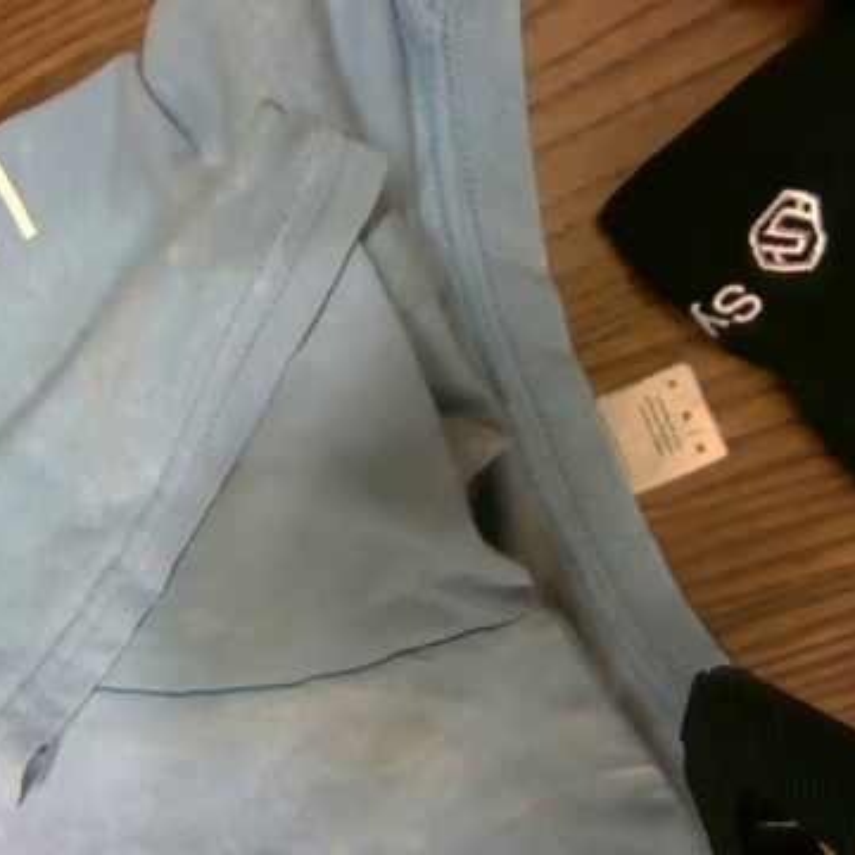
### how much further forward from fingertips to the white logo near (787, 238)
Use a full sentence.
The gripper's remaining advance to be level with the white logo near (787, 238) is 9.6 cm.

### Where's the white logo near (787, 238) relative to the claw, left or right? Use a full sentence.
The side of the gripper that the white logo near (787, 238) is on is the right.

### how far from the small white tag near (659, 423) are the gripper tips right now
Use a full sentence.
The small white tag near (659, 423) lies roughly 13.3 cm from the fingertips.

